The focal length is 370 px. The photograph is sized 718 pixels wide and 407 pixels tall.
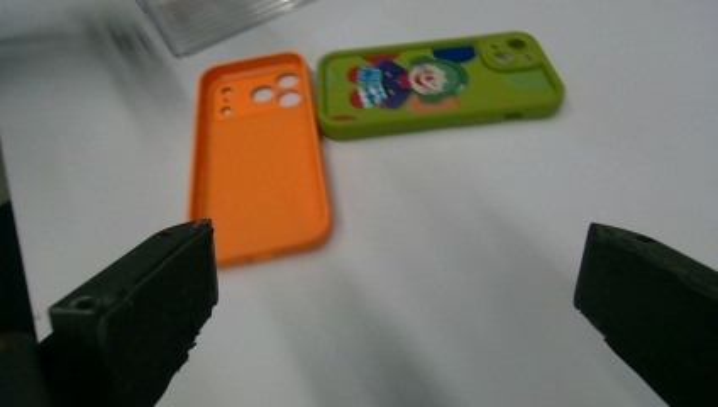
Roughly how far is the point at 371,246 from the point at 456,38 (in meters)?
0.17

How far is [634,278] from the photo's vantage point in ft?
0.24

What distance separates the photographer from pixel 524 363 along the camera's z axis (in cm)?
15.1

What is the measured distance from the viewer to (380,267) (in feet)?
0.59

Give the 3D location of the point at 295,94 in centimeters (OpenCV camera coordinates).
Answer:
(-4.4, -7.7, 25.8)

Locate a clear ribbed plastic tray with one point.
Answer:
(215, 17)

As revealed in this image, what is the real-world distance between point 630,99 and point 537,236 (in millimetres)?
121

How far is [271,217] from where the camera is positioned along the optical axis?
20.0cm

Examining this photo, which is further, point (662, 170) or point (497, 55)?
point (497, 55)

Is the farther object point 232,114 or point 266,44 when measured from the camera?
point 266,44

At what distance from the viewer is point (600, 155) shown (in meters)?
0.20

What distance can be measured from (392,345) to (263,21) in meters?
0.29

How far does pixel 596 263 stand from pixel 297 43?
0.901 ft

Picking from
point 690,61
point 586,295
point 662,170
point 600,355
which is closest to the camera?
point 586,295

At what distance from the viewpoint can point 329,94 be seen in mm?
239

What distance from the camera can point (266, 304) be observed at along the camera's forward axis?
176 millimetres

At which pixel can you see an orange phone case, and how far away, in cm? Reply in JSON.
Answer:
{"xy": [258, 156], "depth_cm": 22.6}

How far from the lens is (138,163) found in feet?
0.78

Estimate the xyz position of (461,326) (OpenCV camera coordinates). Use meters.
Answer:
(0.045, 0.054, 0.162)
